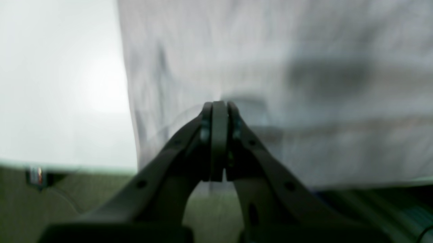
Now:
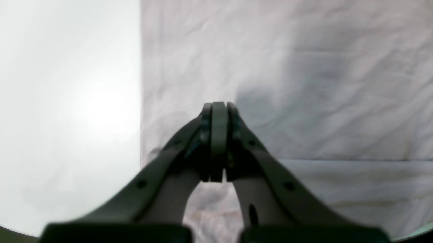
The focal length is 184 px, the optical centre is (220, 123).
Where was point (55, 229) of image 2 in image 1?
on the gripper
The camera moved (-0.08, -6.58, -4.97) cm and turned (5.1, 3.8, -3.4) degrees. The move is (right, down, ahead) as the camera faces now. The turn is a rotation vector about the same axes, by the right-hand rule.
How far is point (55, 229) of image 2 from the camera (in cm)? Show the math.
Match in image 1: it moves with the camera, so can't triangulate
Estimated depth ≈ 3.9 cm
